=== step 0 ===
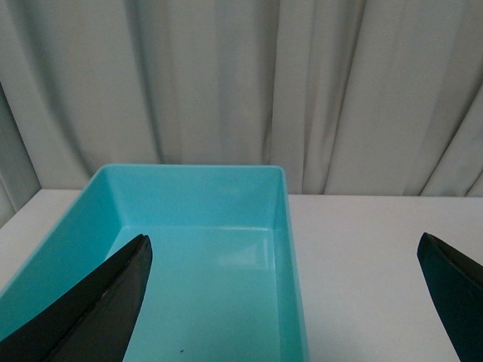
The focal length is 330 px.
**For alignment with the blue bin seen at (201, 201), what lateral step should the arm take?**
left 2.9 inches

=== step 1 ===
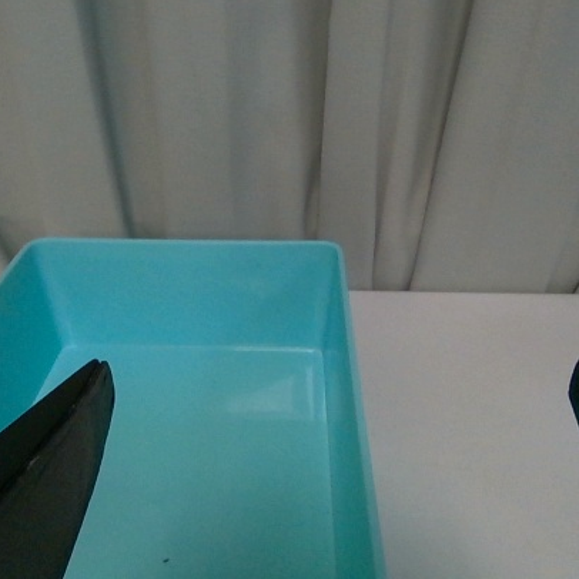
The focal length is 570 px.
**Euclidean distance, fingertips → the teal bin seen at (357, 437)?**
7.5 inches

